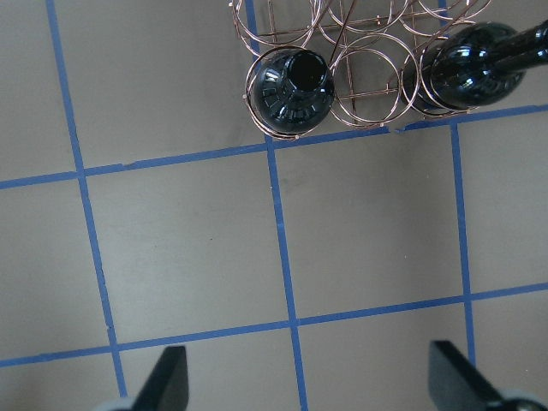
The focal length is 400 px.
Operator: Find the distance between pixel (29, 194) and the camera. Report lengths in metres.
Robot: Approx. 0.510 m
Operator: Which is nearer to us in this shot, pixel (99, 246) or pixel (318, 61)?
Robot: Pixel (318, 61)
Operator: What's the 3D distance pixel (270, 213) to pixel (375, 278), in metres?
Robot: Approx. 0.167 m
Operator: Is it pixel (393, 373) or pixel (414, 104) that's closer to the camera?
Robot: Pixel (414, 104)
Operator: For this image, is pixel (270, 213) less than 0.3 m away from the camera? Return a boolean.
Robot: False
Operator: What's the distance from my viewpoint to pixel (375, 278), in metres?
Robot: Approx. 0.533 m
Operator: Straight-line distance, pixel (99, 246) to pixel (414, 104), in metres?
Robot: Approx. 0.433 m
